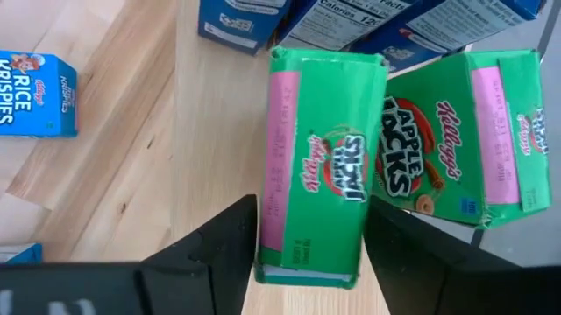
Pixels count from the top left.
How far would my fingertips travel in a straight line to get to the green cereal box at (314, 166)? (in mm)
Right now, the green cereal box at (314, 166) is 27 mm from the gripper tips.

